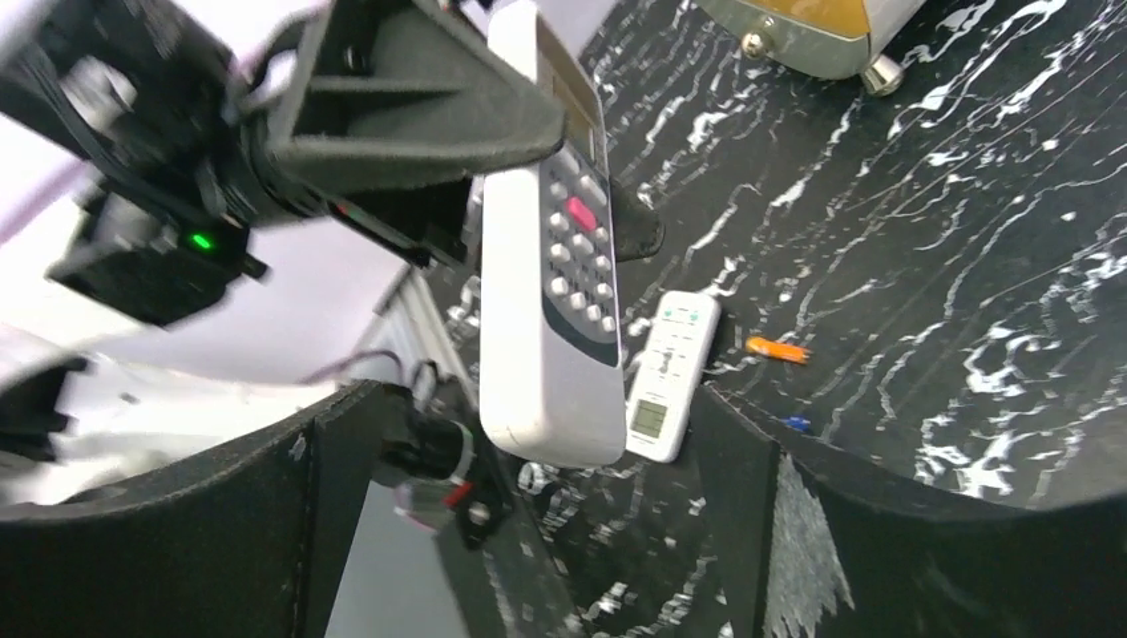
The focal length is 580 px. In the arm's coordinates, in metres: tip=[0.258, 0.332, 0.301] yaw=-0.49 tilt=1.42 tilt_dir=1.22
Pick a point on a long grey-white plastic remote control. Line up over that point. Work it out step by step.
Long grey-white plastic remote control: pixel (552, 305)
Spot straight below the gripper: (873, 523)
Error right in the image ≈ 0.020 m, after correcting for the viewing angle (in raw pixels, the point is left of the landing spot)
Error up in the image ≈ 0.012 m
Image right, in the arm's axes = (cos(yaw), sin(yaw)) = (cos(-0.49), sin(-0.49)) = (0.882, -0.471)
Image up, in the arm's axes = (-sin(yaw), cos(yaw)) = (0.471, 0.882)
Move = error right × image right + error up × image up = 0.020 × (0.882, -0.471) + 0.012 × (0.471, 0.882) = (0.023, 0.001) m
Target = tip + move = (0.258, 0.332) + (0.023, 0.001) = (0.281, 0.333) m
Distance to move = √(0.023² + 0.001²) = 0.023 m
Lined up before moving (within 0.02 m)? 0.023 ≥ 0.02, so no
